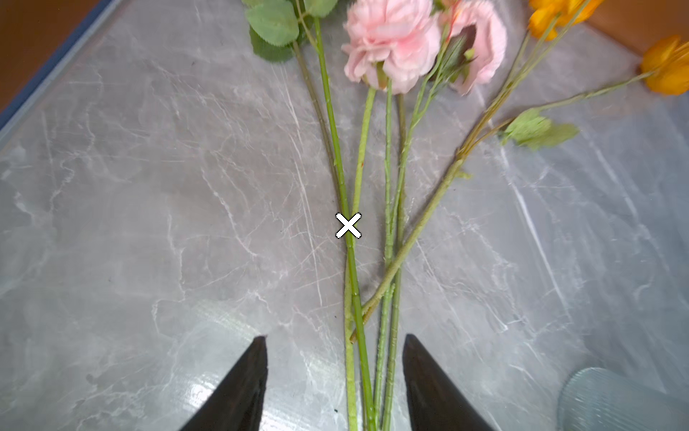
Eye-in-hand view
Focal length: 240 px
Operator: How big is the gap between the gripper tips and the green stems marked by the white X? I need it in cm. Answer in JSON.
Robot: {"answer_cm": 11.9}
